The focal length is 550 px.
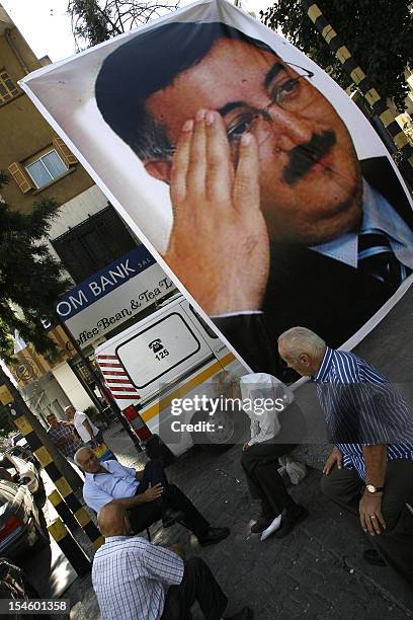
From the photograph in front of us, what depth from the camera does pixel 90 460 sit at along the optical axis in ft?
17.4

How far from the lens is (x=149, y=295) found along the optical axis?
941cm

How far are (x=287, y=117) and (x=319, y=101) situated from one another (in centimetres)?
63

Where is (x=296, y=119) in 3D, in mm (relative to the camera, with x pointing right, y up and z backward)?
(1257, 2677, -7648)

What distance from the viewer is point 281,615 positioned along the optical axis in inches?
152

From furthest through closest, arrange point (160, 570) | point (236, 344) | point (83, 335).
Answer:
point (83, 335), point (236, 344), point (160, 570)

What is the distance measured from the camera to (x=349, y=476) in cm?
355

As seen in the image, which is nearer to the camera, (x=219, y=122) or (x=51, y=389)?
(x=219, y=122)

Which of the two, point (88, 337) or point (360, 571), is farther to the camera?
point (88, 337)

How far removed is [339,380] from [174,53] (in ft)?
20.0

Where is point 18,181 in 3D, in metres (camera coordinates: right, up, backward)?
(-6.66, 4.54, -19.33)

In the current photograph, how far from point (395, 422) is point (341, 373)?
15.2 inches

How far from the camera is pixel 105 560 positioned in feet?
11.2

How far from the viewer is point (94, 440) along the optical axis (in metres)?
10.5

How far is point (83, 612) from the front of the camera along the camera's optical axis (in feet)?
18.1

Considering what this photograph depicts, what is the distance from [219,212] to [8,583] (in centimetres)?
471

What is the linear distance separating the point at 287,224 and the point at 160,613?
16.9 feet

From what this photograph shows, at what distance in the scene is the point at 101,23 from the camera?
1780cm

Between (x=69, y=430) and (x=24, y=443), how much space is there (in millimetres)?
8834

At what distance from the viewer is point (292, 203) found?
7379 mm

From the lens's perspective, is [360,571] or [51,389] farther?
[51,389]

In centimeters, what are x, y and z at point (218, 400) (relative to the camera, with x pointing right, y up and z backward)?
(16, -122, -732)

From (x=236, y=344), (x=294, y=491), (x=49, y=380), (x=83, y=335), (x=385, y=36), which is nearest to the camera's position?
(x=294, y=491)
